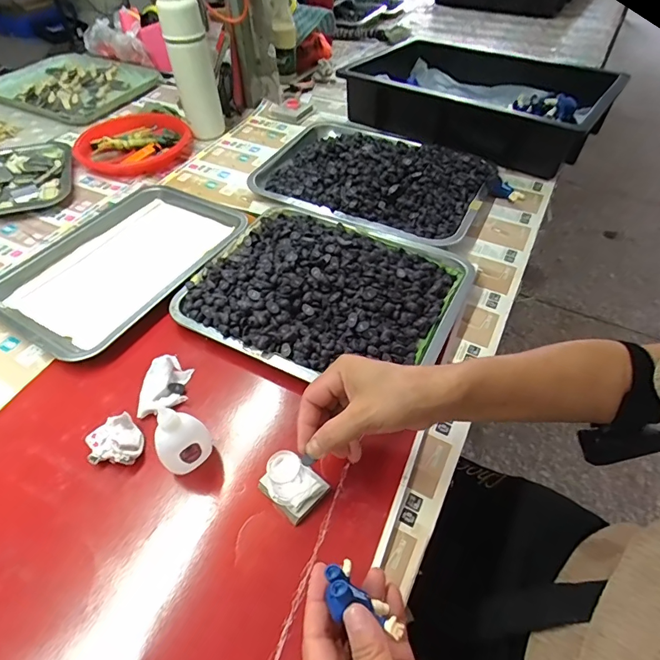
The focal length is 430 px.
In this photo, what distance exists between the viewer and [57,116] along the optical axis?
863 mm

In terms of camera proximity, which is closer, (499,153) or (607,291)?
(499,153)

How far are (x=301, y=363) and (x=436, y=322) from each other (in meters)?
0.166

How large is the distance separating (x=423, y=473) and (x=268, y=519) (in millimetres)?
146

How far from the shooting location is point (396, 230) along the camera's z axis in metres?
0.596

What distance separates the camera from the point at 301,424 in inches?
13.95

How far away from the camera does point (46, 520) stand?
1.244 ft

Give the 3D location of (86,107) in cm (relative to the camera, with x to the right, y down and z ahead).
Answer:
(-50.7, -46.4, 90.7)

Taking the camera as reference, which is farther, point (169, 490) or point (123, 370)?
point (123, 370)

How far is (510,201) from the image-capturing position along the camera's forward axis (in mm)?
650

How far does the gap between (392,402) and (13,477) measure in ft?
1.182

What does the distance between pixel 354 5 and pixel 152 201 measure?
3.301 ft

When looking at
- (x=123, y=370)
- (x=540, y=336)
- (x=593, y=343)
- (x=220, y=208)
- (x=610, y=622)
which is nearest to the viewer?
(x=610, y=622)

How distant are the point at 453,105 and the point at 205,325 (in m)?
0.520

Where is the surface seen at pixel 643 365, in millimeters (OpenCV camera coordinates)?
(269, 30, 374)

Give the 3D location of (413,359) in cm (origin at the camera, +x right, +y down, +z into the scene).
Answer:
(9.1, 3.2, 47.5)

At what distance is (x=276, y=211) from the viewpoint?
0.631 metres

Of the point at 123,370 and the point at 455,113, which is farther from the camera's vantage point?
the point at 455,113

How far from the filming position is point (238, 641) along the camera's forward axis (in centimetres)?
31.9

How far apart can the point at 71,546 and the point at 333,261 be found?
0.382 m

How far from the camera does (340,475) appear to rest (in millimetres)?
395

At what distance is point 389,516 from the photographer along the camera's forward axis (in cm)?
37.5

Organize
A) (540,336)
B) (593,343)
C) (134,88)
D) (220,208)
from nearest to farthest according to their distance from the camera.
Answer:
(593,343), (220,208), (134,88), (540,336)
